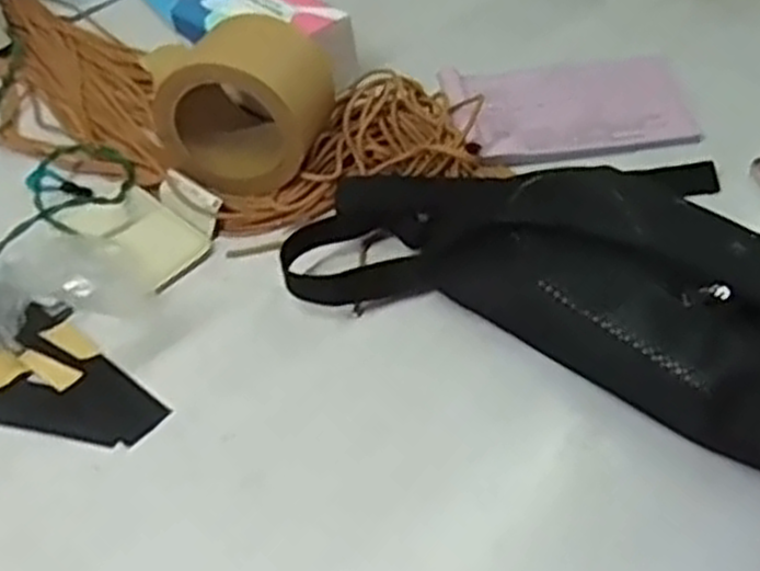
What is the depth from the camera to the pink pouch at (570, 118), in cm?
70.2
